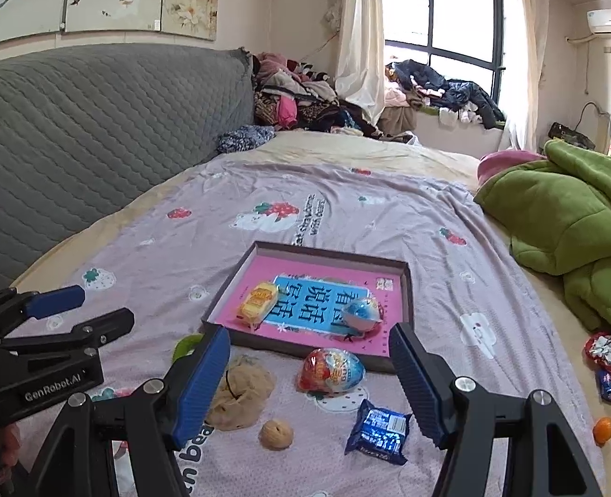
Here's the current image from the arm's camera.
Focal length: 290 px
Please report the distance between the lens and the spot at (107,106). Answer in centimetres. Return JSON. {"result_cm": 67.9}
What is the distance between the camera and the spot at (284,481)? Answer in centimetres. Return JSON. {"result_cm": 21.6}
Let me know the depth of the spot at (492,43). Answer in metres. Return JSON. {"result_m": 2.196}
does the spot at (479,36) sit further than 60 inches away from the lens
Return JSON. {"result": true}
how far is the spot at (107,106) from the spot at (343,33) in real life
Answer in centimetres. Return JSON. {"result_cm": 217.4}
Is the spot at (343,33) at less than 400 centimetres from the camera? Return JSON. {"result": true}
